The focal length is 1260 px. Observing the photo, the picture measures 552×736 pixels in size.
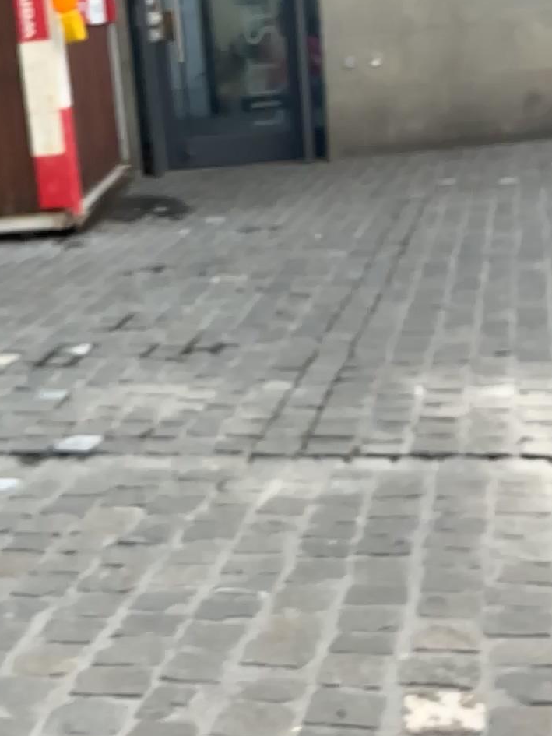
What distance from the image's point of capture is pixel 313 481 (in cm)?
260

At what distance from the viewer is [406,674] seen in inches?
67.2

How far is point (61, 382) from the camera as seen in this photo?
3550mm

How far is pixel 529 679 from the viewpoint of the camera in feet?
5.49

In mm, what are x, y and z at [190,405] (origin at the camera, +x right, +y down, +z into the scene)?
(-222, 97, 3247)

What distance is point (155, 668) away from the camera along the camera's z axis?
1.77 m

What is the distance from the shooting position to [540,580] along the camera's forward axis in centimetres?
202

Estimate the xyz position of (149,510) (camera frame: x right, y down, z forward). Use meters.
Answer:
(-0.25, 0.28, 2.47)

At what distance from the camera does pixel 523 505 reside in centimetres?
239

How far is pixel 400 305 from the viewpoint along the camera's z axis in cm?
411

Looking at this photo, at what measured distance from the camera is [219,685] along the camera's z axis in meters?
1.71
